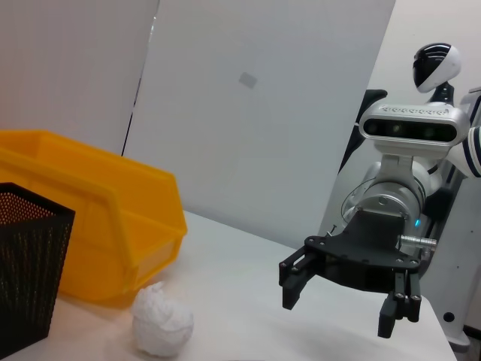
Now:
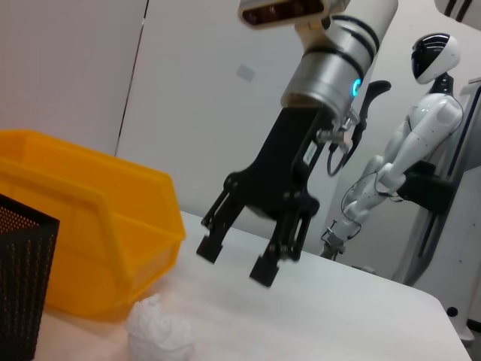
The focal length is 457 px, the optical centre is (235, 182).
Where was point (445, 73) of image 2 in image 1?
[446, 82]
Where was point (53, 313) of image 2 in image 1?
[66, 299]
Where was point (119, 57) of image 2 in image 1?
[128, 63]
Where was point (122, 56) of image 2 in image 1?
[131, 62]
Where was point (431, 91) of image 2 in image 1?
[431, 100]
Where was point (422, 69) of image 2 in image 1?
[423, 78]
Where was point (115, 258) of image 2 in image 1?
[122, 248]
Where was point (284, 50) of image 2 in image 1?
[285, 59]
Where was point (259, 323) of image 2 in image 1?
[254, 313]
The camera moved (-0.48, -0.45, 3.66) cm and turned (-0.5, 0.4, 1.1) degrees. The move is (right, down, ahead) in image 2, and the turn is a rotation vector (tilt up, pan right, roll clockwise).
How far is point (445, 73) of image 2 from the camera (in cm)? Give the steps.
Same point in image 1: (446, 82)
Lens distortion: small
Corrected for the turn = (446, 82) rotated by (0.5, -0.4, -1.1) degrees = (441, 74)
Parallax in x = 441 - 445 = -4 px, too small to triangulate
Depth ≈ 193.2 cm
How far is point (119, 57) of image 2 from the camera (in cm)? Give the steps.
Same point in image 1: (128, 63)
Lens distortion: small
Corrected for the turn = (128, 63) rotated by (0.5, -0.4, -1.1) degrees = (122, 61)
Parallax in y = 61 - 57 = 4 px, too small to triangulate
Depth ≈ 76.9 cm
